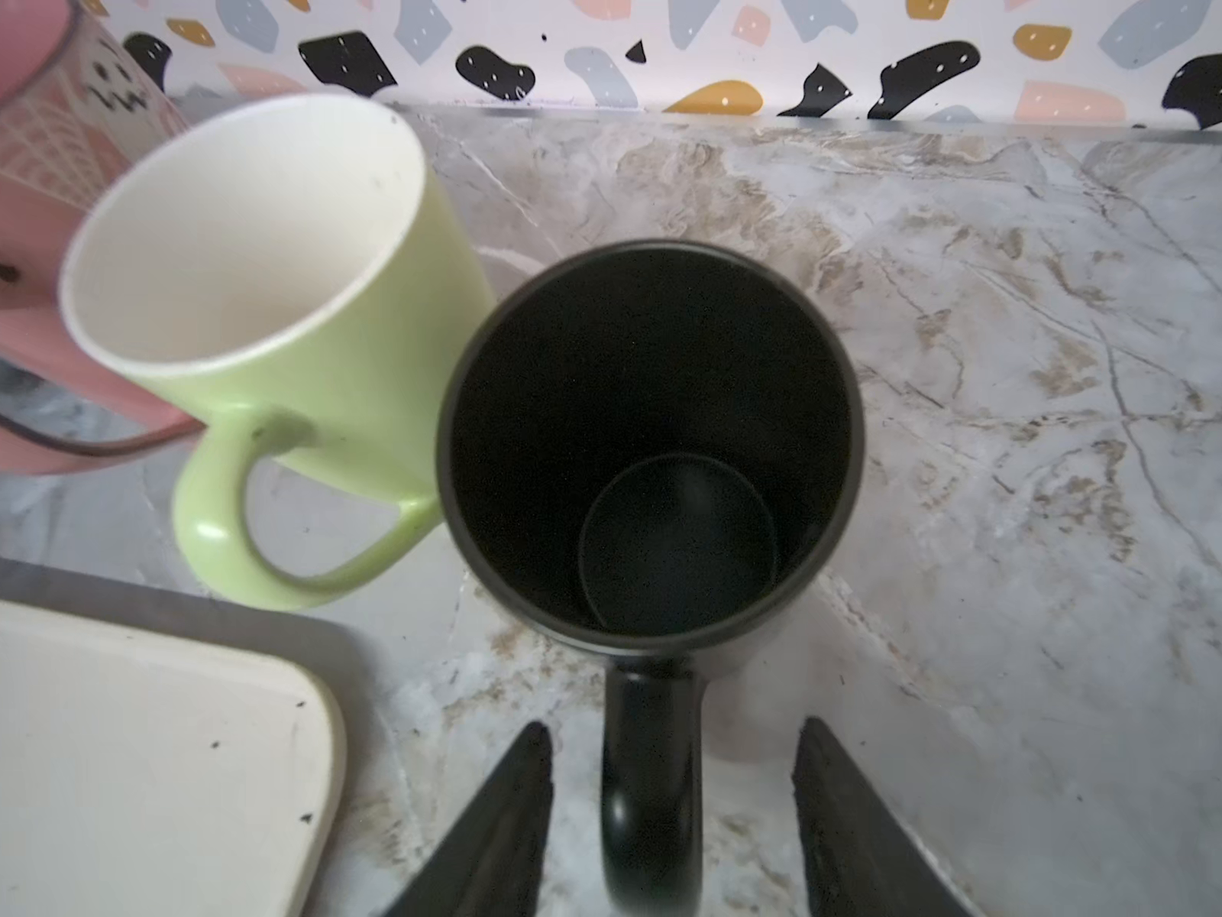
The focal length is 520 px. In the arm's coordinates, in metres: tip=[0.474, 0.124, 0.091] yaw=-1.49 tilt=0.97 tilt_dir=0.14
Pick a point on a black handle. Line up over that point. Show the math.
Black handle: pixel (651, 795)
Going straight down, the gripper lands at: (668, 747)
Offset right in the image ≈ -0.003 m
Offset up in the image ≈ -0.007 m
Image right, in the arm's axes = (cos(yaw), sin(yaw)) = (cos(-1.49), sin(-1.49)) = (0.081, -0.997)
Image up, in the arm's axes = (-sin(yaw), cos(yaw)) = (0.997, 0.081)
Move = offset right × image right + offset up × image up = -0.003 × (0.081, -0.997) + (-0.007) × (0.997, 0.081) = (-0.007, 0.002) m
Goal = tip + move = (0.474, 0.124) + (-0.007, 0.002) = (0.467, 0.126) m
Distance to move = √((-0.007)² + 0.002²) = 0.007 m
Lined up to begin with (within 0.02 m)? 0.007 < 0.02, so yes
